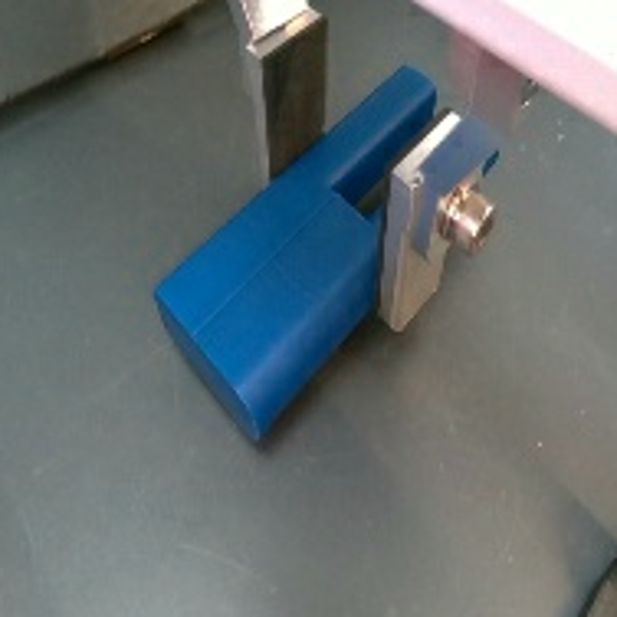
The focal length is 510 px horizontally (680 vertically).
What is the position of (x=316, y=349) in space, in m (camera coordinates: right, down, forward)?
(0.002, 0.008, 0.124)

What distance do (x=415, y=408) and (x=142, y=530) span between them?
0.238ft

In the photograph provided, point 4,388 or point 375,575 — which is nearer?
point 375,575

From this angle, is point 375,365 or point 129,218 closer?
point 375,365

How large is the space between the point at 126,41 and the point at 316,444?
0.14 meters

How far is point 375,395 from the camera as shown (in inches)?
5.46

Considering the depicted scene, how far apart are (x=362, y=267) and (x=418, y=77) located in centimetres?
6.3

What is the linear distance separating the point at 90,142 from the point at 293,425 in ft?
0.37

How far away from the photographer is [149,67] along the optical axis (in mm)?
207

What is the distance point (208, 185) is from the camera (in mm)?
176

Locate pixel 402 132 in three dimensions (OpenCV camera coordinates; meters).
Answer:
(0.029, -0.041, 0.158)

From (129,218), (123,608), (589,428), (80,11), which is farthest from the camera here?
(80,11)

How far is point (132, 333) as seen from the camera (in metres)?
0.15

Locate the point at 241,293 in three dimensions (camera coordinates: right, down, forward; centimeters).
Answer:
(-1.6, -0.3, 12.6)

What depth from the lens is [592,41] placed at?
0.06m

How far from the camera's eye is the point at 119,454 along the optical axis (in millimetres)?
129

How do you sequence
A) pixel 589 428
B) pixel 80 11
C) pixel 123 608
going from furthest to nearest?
1. pixel 80 11
2. pixel 589 428
3. pixel 123 608

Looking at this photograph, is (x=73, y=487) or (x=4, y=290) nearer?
(x=73, y=487)

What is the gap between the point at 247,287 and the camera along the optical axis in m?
0.13

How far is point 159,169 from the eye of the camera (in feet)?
0.59

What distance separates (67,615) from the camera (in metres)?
0.11

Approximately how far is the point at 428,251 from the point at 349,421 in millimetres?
40
